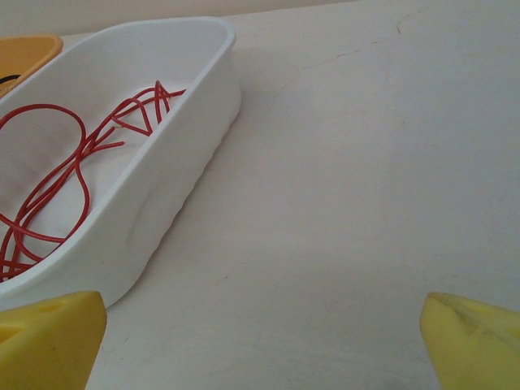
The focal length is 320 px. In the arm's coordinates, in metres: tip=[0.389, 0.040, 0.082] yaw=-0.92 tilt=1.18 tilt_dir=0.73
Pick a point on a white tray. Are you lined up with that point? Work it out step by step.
White tray: at (141, 182)
Where the gripper would land, going straight down: (291, 364)
Gap right in the image ≈ -0.064 m
Gap up in the image ≈ 0.074 m
Image right, in the arm's axes = (cos(yaw), sin(yaw)) = (cos(-0.92), sin(-0.92)) = (0.606, -0.796)
Image up, in the arm's axes = (-sin(yaw), cos(yaw)) = (0.796, 0.606)
Move = gap right × image right + gap up × image up = -0.064 × (0.606, -0.796) + 0.074 × (0.796, 0.606) = (0.020, 0.096) m
New position = tip + move = (0.389, 0.040) + (0.020, 0.096) = (0.409, 0.136) m
Length of the move = √(0.020² + 0.096²) = 0.098 m
Lined up (within 0.02 m)? 0.098 ≥ 0.02, so no
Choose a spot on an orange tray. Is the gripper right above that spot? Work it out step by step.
Orange tray: at (24, 54)
Where the gripper would land, going straight down: (291, 364)
Gap right in the image ≈ -0.261 m
Gap up in the image ≈ 0.297 m
Image right, in the arm's axes = (cos(yaw), sin(yaw)) = (cos(-0.92), sin(-0.92)) = (0.606, -0.796)
Image up, in the arm's axes = (-sin(yaw), cos(yaw)) = (0.796, 0.606)
Move = gap right × image right + gap up × image up = -0.261 × (0.606, -0.796) + 0.297 × (0.796, 0.606) = (0.078, 0.388) m
New position = tip + move = (0.389, 0.040) + (0.078, 0.388) = (0.467, 0.428) m
Length of the move = √(0.078² + 0.388²) = 0.396 m
Lined up (within 0.02 m)? 0.396 ≥ 0.02, so no
